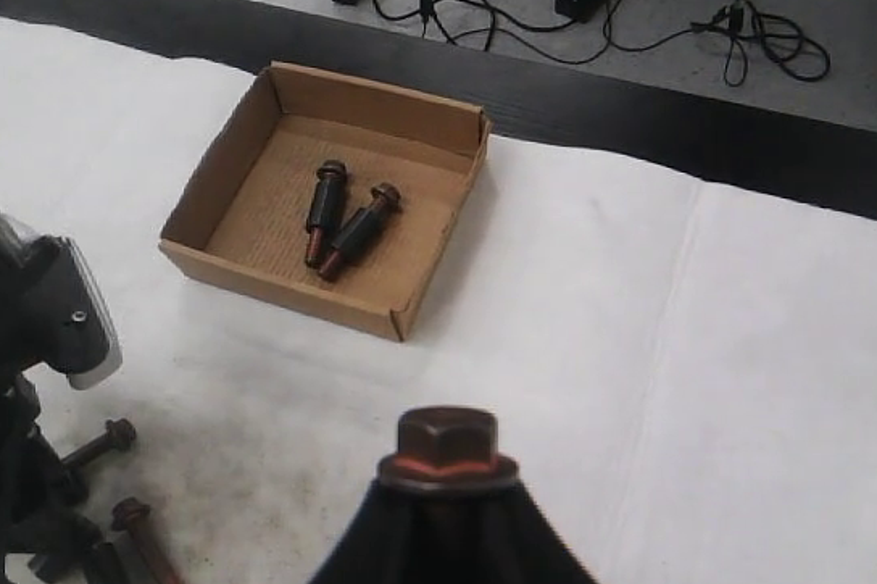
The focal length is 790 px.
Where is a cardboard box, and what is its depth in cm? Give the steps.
Pixel: (232, 233)
Edge pixels: (288, 308), (358, 79)
Size in the image = sqrt((358 - 288)**2 + (308 - 79)**2) = 239 px
True size ~ 15.8 cm
Distance = focal length * true size / size in the image = 790 * 15.8 / 239 = 52.2 cm
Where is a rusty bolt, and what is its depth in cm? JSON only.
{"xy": [448, 454], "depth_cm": 11.0}
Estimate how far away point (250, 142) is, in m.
0.53
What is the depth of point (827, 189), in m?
0.50
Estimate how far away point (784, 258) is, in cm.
47.5
